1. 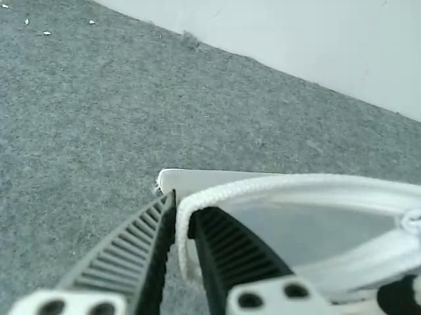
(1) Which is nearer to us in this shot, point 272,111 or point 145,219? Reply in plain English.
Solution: Point 145,219 is nearer the lens.
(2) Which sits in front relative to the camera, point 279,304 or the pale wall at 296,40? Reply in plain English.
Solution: Point 279,304, I think.
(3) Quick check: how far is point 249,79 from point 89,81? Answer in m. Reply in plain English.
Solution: It comes to 0.197 m.
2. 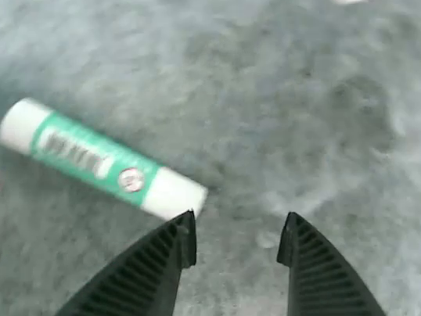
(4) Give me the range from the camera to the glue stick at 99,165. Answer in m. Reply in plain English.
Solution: The glue stick at 99,165 sits about 0.148 m away.
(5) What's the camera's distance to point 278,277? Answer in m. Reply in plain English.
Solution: It's about 0.170 m away.
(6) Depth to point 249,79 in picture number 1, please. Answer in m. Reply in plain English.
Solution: Point 249,79 in picture number 1 sits about 0.387 m away.
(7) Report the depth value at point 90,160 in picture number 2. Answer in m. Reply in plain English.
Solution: Close to 0.147 m.
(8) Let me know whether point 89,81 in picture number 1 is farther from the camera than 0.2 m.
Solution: Yes.
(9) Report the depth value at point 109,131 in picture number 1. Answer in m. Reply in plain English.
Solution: 0.319 m from the camera.
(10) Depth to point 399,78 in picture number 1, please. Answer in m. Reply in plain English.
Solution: 0.370 m or so.
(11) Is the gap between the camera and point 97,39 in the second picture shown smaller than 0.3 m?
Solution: Yes.
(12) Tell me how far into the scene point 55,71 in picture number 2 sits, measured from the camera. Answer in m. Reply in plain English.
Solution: 0.150 m from the camera.
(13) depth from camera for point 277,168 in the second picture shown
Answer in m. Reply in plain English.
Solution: Looks like 0.161 m.
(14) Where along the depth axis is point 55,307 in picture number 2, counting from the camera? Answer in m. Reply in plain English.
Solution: The camera is 0.168 m from point 55,307 in picture number 2.
